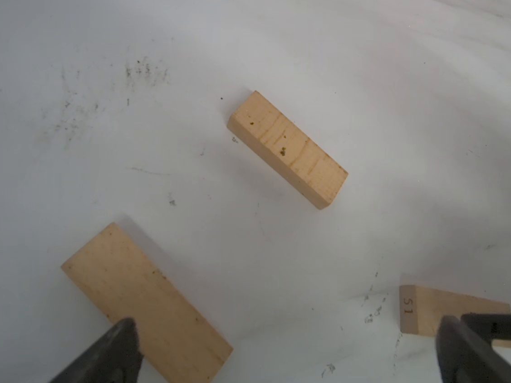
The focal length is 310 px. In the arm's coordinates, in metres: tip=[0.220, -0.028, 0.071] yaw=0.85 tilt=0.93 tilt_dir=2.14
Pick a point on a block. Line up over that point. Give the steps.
Block: pixel (110, 268)
Going straight down, the gripper lands at: (239, 326)
Error right in the image ≈ -0.059 m
Error up in the image ≈ 0.022 m
Image right, in the arm's axes = (cos(yaw), sin(yaw)) = (cos(0.85), sin(0.85)) = (0.660, 0.751)
Image up, in the arm's axes = (-sin(yaw), cos(yaw)) = (-0.751, 0.660)
Move = error right * image right + error up * image up = -0.059 * (0.660, 0.751) + 0.022 * (-0.751, 0.660) = (-0.055, -0.030) m
Goal = tip + move = (0.220, -0.028) + (-0.055, -0.030) = (0.165, -0.058) m
Length of the move = sqrt((-0.055)^2 + (-0.030)^2) = 0.063 m
Lined up before moving (within 0.02 m)? 0.063 >= 0.02, so no
